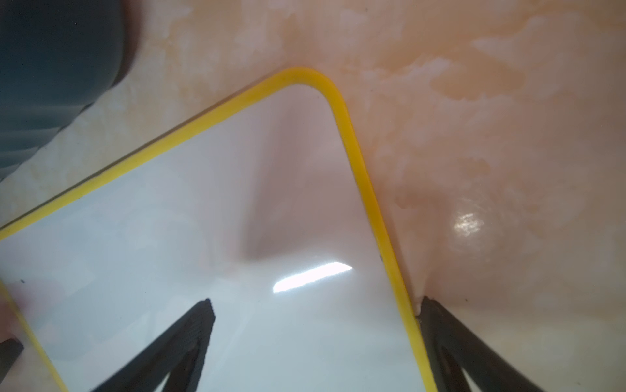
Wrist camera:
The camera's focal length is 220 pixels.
Question: What is the depth gap between the gripper fingertips and the yellow-rimmed whiteboard at (x=238, y=215), along the approach direction only? In millimeters, please. Leave out the unit.
Answer: 35

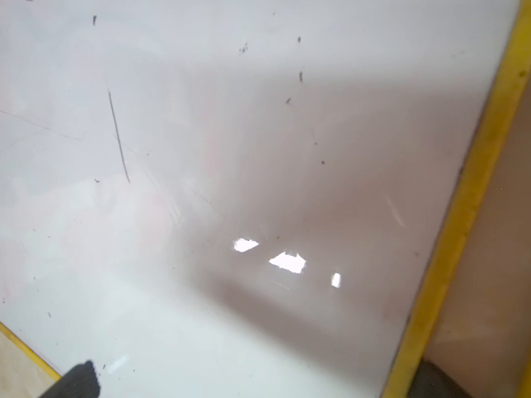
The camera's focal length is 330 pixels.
Question: What is the depth gap between the gripper fingertips and the yellow-rimmed whiteboard at (x=223, y=110), along the approach direction only? In millimeters, please. Leave out the unit.
Answer: 51

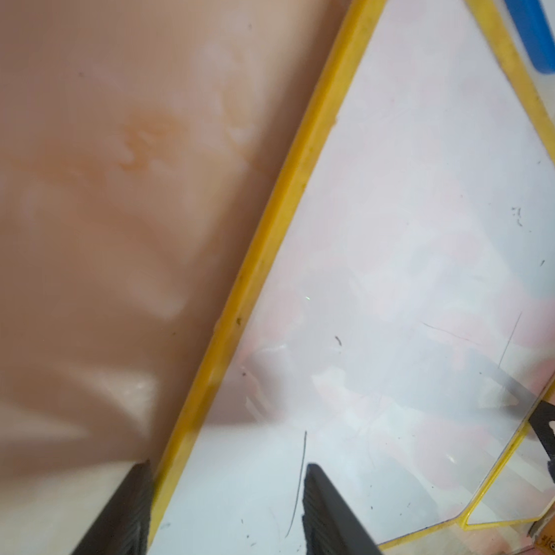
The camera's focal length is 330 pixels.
Question: What is the depth gap between the gripper fingertips and the yellow-rimmed whiteboard at (x=410, y=328), along the approach direction only? In millimeters, please. Leave out the unit.
Answer: 50

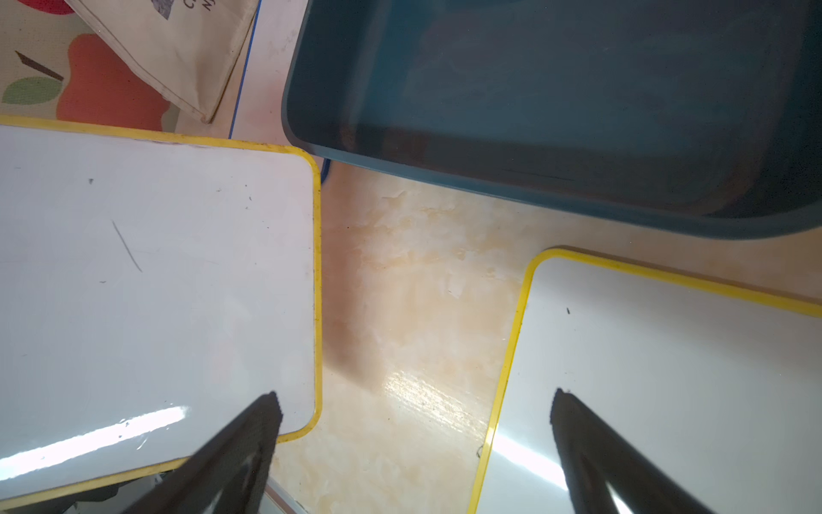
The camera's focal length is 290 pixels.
Question: What is the depth gap between the gripper fingertips and the yellow-rimmed whiteboard at (x=161, y=232), along the approach direction only? In millimeters, please. Leave out the unit.
Answer: 99

